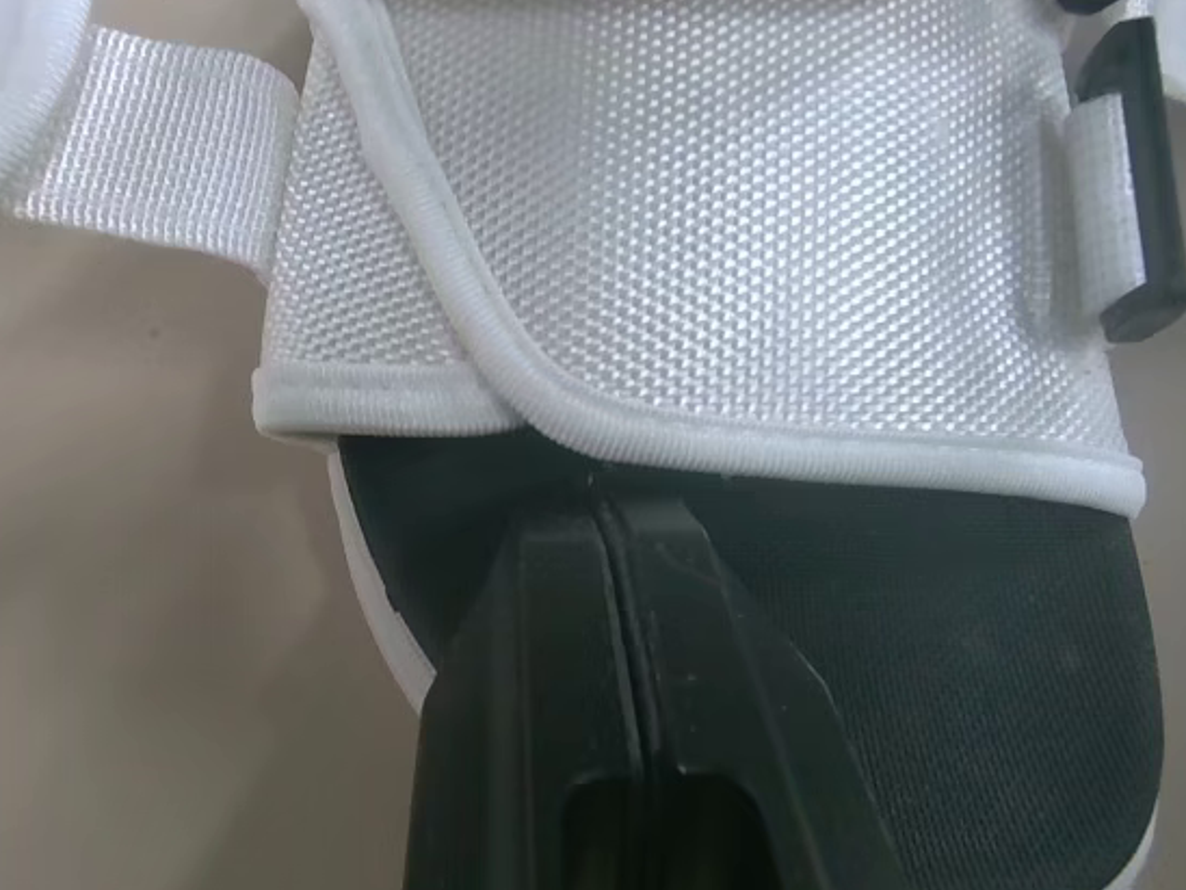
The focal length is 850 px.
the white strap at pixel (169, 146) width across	2.6 cm
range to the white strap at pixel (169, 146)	10.1 cm
